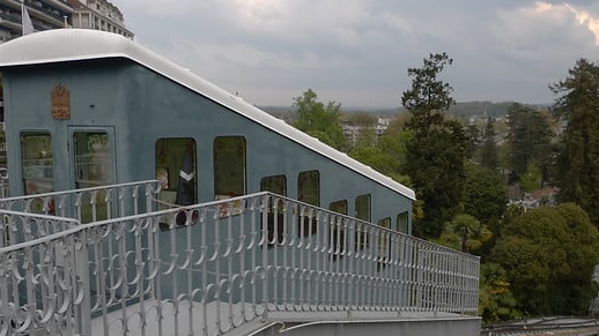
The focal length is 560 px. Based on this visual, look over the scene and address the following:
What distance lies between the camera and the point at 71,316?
3.50m

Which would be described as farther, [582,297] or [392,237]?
[582,297]

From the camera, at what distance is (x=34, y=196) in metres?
5.70

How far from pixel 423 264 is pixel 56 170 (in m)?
5.64

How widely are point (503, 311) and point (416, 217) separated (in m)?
8.14

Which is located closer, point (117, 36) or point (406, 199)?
point (117, 36)

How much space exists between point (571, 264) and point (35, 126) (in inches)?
1259

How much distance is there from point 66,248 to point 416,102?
118ft

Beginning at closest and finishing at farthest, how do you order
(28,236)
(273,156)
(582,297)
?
1. (28,236)
2. (273,156)
3. (582,297)

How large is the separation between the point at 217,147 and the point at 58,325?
368 cm

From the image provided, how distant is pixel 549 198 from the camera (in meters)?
58.4

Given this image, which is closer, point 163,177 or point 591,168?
point 163,177

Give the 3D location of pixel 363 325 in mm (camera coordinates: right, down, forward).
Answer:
(814, 1989, 6953)

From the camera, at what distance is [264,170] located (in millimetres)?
7377

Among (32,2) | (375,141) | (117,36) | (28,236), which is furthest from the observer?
(32,2)

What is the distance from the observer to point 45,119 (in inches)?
268

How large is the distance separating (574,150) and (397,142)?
43.0 feet

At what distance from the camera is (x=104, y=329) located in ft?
12.5

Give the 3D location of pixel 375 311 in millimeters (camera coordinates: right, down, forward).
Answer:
(1020, 1926, 7384)

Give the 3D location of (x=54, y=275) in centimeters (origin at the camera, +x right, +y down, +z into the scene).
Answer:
(-149, 66, 347)

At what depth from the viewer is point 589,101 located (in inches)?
1602

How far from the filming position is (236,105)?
700 cm

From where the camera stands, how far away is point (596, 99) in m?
41.0
